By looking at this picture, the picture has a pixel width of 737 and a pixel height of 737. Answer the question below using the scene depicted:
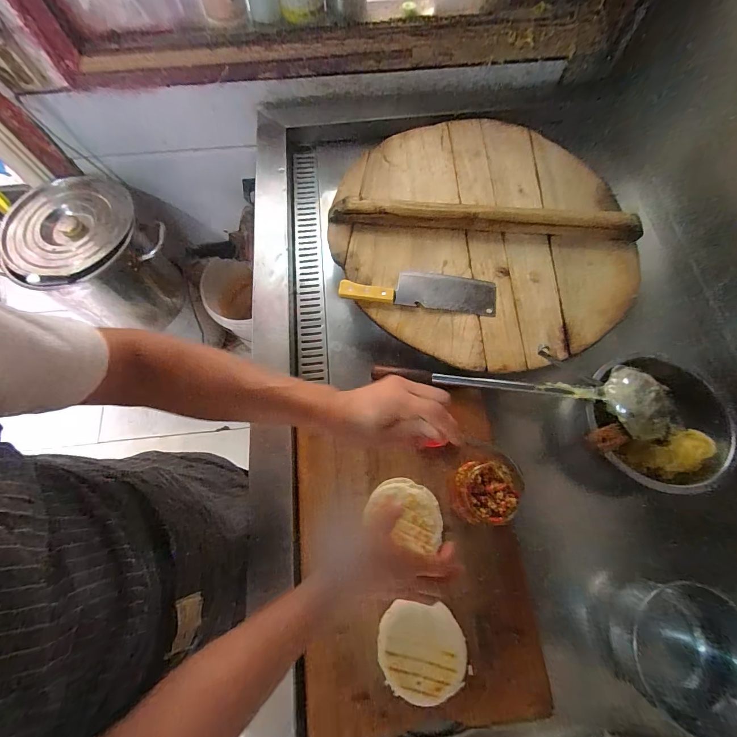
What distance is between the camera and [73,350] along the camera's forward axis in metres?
0.271

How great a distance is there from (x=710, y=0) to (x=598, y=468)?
0.879 metres

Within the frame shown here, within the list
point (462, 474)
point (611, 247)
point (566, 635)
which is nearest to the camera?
point (462, 474)

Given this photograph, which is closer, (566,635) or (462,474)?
(462,474)

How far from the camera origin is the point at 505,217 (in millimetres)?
622

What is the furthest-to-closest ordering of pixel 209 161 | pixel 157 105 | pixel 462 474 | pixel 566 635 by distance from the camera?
pixel 209 161 > pixel 157 105 > pixel 566 635 > pixel 462 474

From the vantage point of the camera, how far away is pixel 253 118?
0.818 m

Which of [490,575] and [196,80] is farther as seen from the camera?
[196,80]

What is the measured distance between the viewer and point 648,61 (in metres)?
0.728

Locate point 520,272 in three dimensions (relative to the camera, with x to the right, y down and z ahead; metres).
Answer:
(0.271, -0.171, 0.620)

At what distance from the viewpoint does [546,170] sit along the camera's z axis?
0.693m

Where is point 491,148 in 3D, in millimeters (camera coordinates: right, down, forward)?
(254, -453, 719)

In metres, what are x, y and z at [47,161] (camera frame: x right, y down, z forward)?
(-0.827, -0.533, 0.899)

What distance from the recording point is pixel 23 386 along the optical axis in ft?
0.814

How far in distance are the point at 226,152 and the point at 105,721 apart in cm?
105.9

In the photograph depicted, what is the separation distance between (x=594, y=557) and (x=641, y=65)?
3.228 feet

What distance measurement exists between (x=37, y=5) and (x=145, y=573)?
100.5 centimetres

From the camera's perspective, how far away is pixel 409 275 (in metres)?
0.618

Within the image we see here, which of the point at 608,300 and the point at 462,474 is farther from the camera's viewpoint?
the point at 608,300

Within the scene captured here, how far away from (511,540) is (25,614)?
540 mm

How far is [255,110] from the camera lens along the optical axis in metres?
0.797

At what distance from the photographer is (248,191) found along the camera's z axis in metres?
0.963

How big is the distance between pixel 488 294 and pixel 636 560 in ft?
1.555
